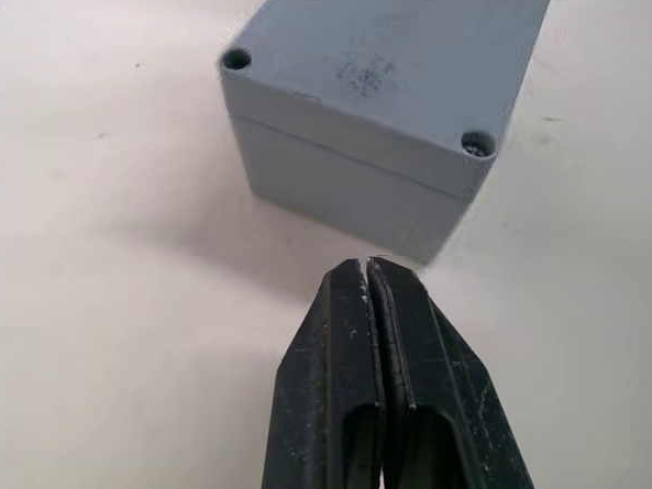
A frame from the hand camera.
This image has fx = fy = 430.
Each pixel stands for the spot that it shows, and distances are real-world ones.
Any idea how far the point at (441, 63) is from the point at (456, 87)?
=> They're about 9 mm apart.
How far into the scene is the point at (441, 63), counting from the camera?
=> Roughly 106 mm.
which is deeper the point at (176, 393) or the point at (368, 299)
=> the point at (176, 393)
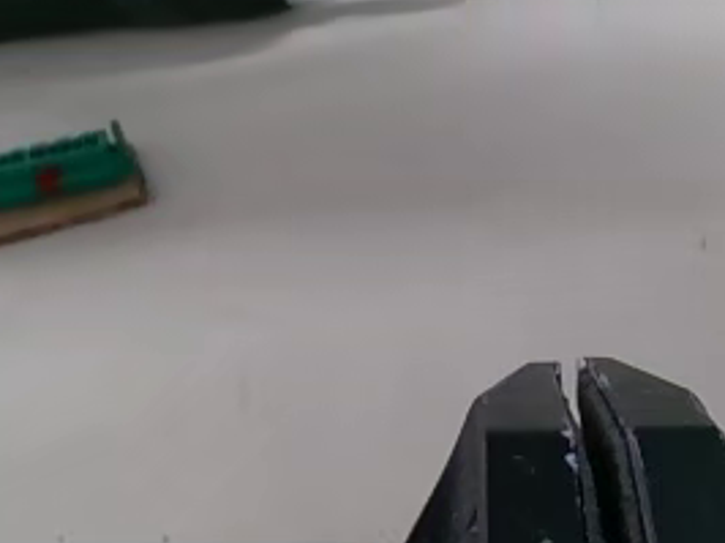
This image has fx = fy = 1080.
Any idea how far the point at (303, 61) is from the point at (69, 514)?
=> They're about 160 mm apart.
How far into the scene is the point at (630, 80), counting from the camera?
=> Roughly 308 mm.
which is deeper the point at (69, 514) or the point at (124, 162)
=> the point at (124, 162)
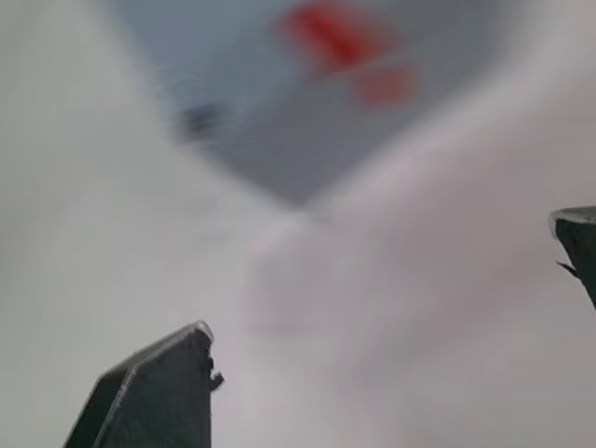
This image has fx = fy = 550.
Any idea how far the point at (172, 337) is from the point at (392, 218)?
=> They're about 55 mm apart.
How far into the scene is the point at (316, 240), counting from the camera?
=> Roughly 125 mm.
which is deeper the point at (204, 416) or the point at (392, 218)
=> the point at (392, 218)
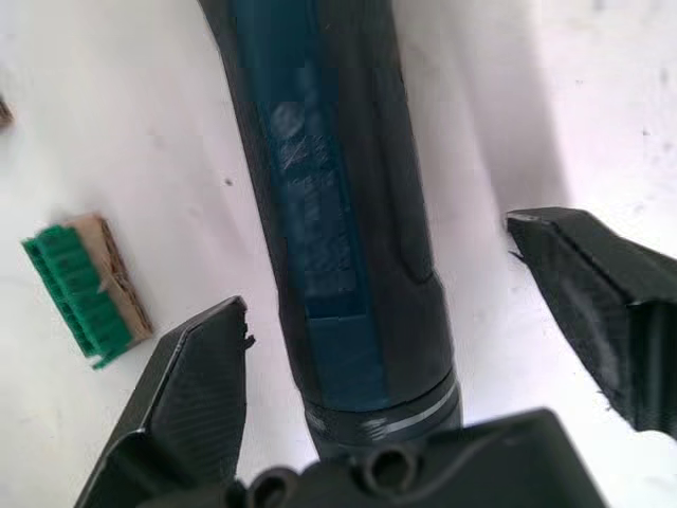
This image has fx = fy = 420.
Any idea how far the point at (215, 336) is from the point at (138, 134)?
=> They're about 77 mm apart.
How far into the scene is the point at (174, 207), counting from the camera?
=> Roughly 136 mm.
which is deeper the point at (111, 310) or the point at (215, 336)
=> the point at (111, 310)
